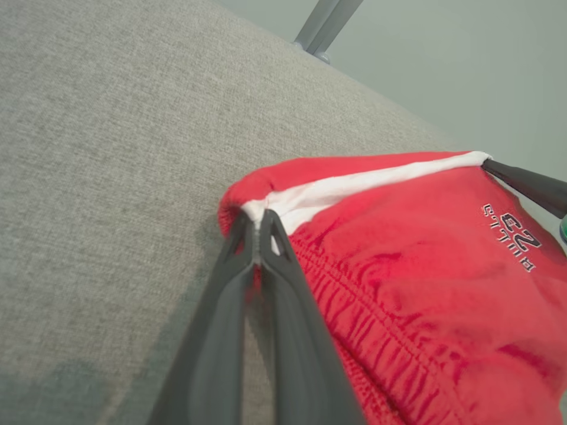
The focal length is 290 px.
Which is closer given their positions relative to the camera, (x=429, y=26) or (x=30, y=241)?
(x=30, y=241)

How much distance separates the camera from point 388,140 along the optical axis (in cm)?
23.6

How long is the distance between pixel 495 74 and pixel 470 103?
0.074 meters

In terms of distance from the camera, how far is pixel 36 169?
0.090m

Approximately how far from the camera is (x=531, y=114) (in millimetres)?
709

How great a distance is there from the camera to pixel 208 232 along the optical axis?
0.378 feet

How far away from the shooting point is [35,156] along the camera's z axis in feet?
0.301

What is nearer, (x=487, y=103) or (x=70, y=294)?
(x=70, y=294)

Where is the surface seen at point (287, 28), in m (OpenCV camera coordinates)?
(0.009, -0.344, 0.525)

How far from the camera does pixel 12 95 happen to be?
9.6cm

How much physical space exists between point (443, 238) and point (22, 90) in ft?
0.737

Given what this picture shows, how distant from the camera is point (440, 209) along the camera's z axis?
0.215 metres

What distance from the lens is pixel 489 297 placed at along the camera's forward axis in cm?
16.4

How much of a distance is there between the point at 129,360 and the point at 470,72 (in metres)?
0.766

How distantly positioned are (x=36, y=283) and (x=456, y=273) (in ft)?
0.649

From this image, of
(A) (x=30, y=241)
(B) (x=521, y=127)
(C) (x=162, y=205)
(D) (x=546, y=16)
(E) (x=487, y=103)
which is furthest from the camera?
(B) (x=521, y=127)

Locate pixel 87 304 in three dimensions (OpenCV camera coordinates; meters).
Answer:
(-0.061, 0.029, 0.083)

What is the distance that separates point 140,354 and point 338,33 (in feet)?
2.036

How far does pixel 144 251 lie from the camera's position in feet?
0.325

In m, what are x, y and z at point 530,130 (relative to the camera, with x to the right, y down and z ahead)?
(0.604, -0.202, 0.748)

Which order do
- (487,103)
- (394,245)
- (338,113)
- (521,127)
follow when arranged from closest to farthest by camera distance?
(394,245)
(338,113)
(487,103)
(521,127)

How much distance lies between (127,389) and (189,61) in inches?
6.31

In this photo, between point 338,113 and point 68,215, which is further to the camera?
point 338,113
